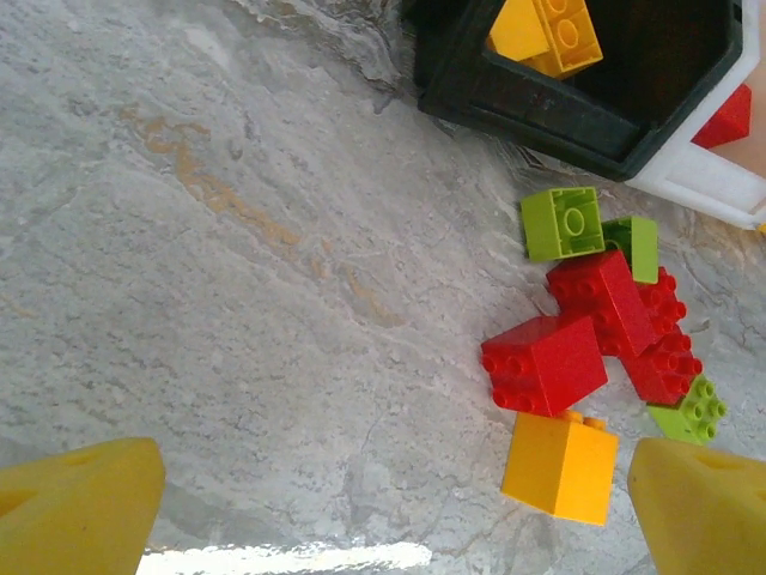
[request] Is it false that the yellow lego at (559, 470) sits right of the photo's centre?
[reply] no
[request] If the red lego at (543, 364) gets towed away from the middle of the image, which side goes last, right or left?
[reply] left
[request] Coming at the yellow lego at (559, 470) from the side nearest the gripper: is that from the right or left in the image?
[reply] left
